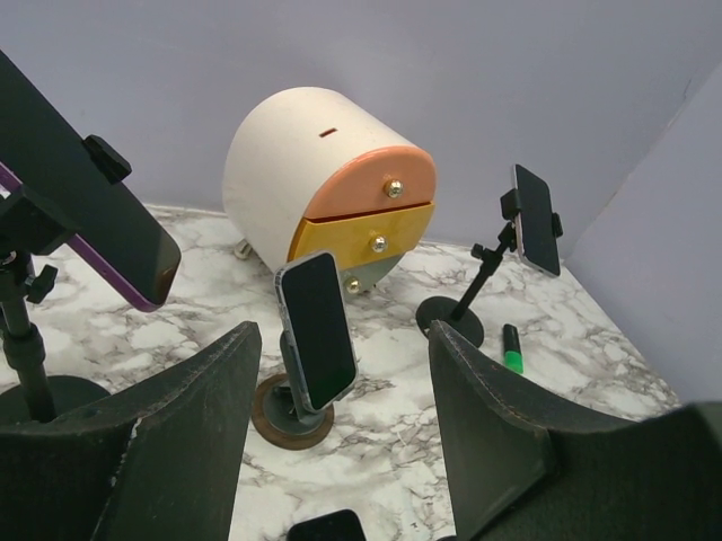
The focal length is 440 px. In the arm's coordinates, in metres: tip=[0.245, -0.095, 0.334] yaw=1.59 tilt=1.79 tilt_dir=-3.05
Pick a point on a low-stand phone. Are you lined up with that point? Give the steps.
Low-stand phone: at (284, 411)
Where the gripper would land if it went straight down: below the picture
Error right in the picture ≈ 0.024 m
Error up in the picture ≈ 0.184 m
Picture right, in the arm's axes = (cos(yaw), sin(yaw)) = (cos(1.59), sin(1.59)) = (-0.019, 1.000)
Picture up, in the arm's axes = (-sin(yaw), cos(yaw)) = (-1.000, -0.019)
Move = error right × picture right + error up × picture up = 0.024 × (-0.019, 1.000) + 0.184 × (-1.000, -0.019) = (-0.184, 0.021) m
Target = tip + move = (0.245, -0.095) + (-0.184, 0.021) = (0.061, -0.074) m
Distance to move = √((-0.184)² + 0.021²) = 0.185 m
Lined up (within 0.02 m)? 0.185 ≥ 0.02, so no
